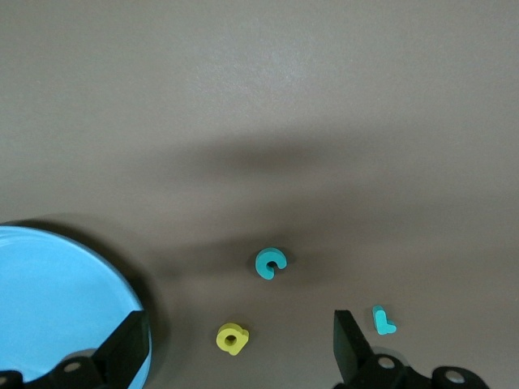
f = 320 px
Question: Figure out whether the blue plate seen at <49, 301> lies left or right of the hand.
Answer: left

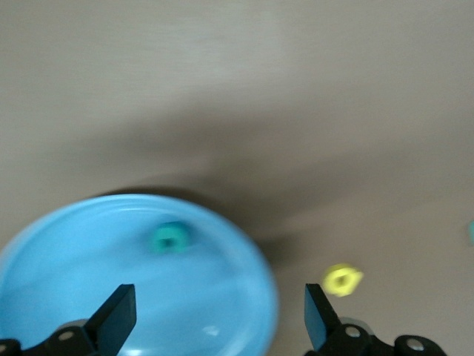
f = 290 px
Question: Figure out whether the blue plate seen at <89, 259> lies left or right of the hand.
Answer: left

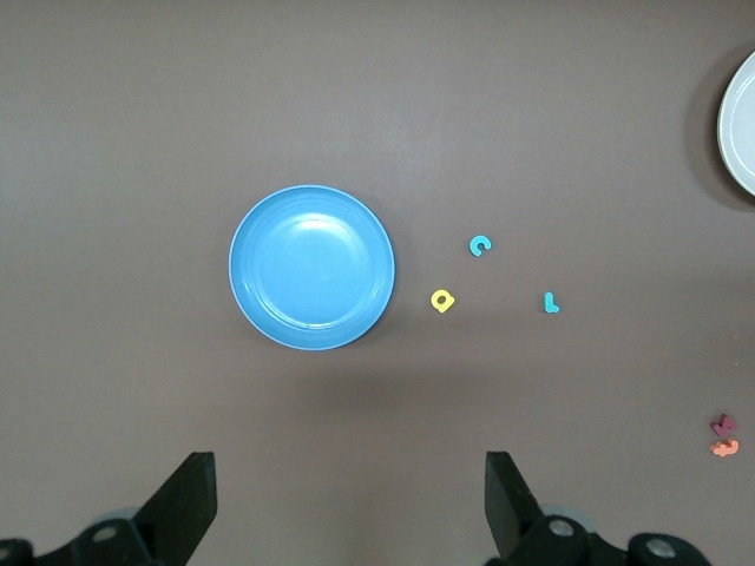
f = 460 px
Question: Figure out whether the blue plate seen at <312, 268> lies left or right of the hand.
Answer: left

